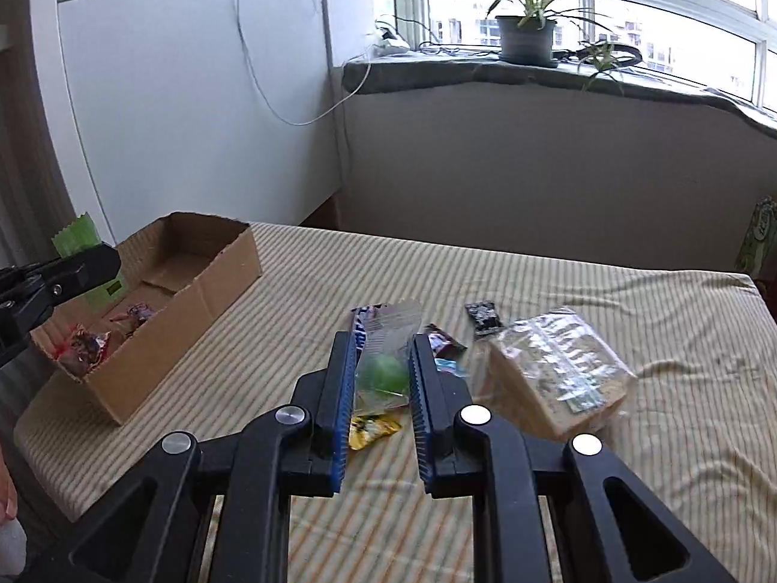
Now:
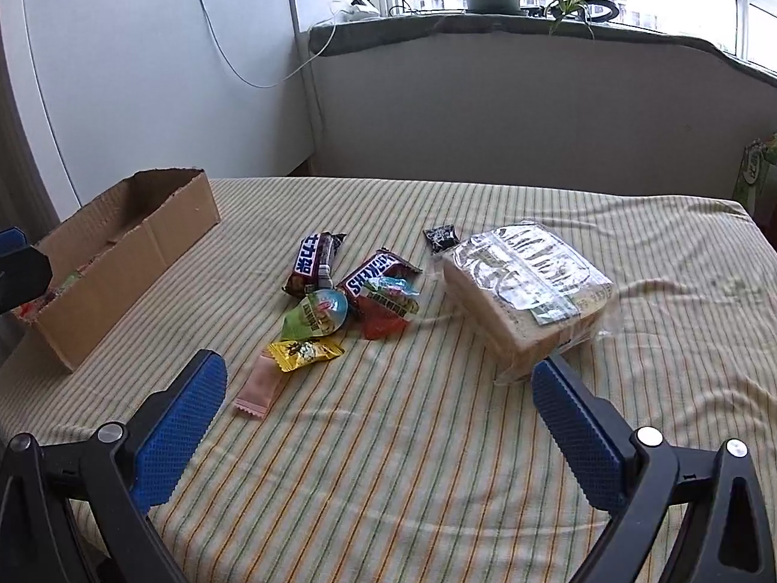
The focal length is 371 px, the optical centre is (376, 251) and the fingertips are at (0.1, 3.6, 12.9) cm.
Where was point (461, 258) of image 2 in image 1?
[507, 346]
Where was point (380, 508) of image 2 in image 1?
[439, 563]
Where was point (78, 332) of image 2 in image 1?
[127, 390]
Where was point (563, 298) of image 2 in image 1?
[594, 390]
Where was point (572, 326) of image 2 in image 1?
[599, 413]
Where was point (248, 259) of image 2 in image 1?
[297, 322]
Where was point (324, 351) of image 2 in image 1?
[385, 427]
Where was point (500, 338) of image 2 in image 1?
[539, 421]
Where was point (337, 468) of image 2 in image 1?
[401, 531]
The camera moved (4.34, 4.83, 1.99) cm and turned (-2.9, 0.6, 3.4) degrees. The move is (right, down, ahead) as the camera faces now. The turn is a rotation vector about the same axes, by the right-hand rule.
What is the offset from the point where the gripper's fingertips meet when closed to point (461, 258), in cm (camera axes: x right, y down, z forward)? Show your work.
Match in image 1: (507, 346)
Lens distortion: too large to triangulate
Estimated depth ≈ 25.2 cm
Right of the camera = (x - centre x) · depth / focal length = (461 - 376) · 25.2 / 371 = 5.8 cm
Down from the camera = (y - centre y) · depth / focal length = (258 - 251) · 25.2 / 371 = 0.5 cm
Offset = (right, down, depth) - fingertips = (5.8, 0.5, 25.2) - (0.1, 3.6, 12.9) = (5.7, -3.1, 12.3) cm
Would the fingertips close on that exact spot? no
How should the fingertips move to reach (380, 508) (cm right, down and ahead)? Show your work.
Match in image 1: (439, 563)
Lens distortion: too large to triangulate
Estimated depth ≈ 14.5 cm
Right of the camera ≈ 0.2 cm
Down from the camera ≈ 12.2 cm
Offset = (right, down, depth) - fingertips = (0.2, 12.2, 14.5) - (0.1, 3.6, 12.9) = (0.1, 8.6, 1.6) cm
Would the fingertips close on that exact spot? no
